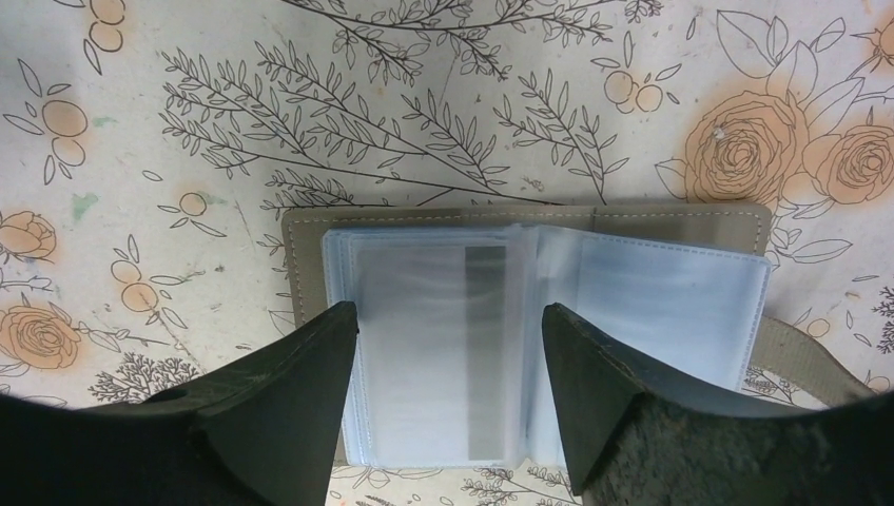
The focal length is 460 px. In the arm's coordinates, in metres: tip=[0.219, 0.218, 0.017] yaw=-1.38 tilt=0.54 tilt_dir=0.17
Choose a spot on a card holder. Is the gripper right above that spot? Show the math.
Card holder: pixel (451, 287)
Where the gripper would land: (449, 311)
Error right in the image ≈ 0.002 m
Error up in the image ≈ 0.009 m
Image right, in the arm's axes = (cos(yaw), sin(yaw)) = (cos(-1.38), sin(-1.38)) = (0.190, -0.982)
Image up, in the arm's axes = (-sin(yaw), cos(yaw)) = (0.982, 0.190)
Move = error right × image right + error up × image up = 0.002 × (0.190, -0.982) + 0.009 × (0.982, 0.190) = (0.009, 0.000) m
Goal = tip + move = (0.219, 0.218) + (0.009, 0.000) = (0.228, 0.218) m
Distance to move = √(0.009² + 0.000²) = 0.009 m
Lined up (within 0.02 m)? 0.009 < 0.02, so yes
